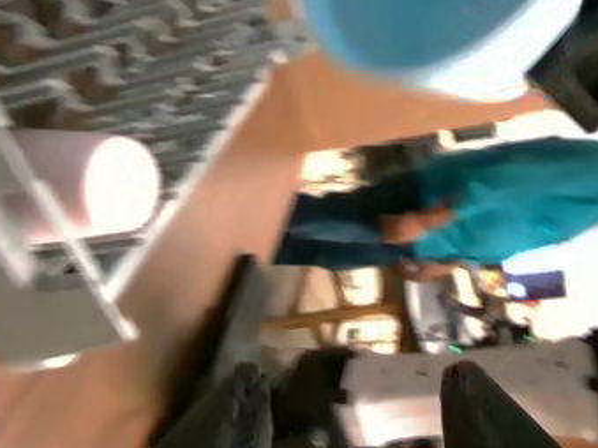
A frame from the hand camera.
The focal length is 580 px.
The camera is separated from pixel (69,0) by 451 mm.
In this photo, of pixel (207,320) and pixel (76,94), the more distant one is pixel (207,320).
Comparing pixel (284,440) with pixel (50,385), the object at greater depth is pixel (284,440).
How much farther pixel (258,44) is than pixel (274,404) from the camera: 168 mm.
